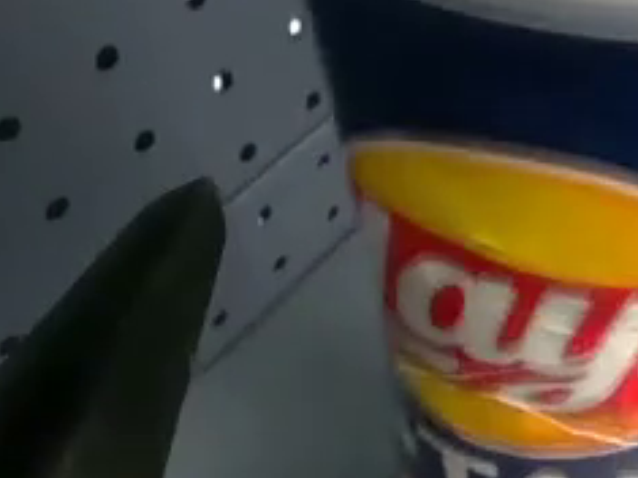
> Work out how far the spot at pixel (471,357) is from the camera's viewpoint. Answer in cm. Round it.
Approximately 10 cm
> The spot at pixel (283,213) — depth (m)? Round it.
Approximately 0.29 m
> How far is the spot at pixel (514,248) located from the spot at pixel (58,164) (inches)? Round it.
Approximately 7 in
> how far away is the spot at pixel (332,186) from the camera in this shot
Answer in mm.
Approximately 300 mm
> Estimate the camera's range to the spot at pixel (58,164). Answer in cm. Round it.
Approximately 23 cm
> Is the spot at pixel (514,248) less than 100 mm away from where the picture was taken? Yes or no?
Yes
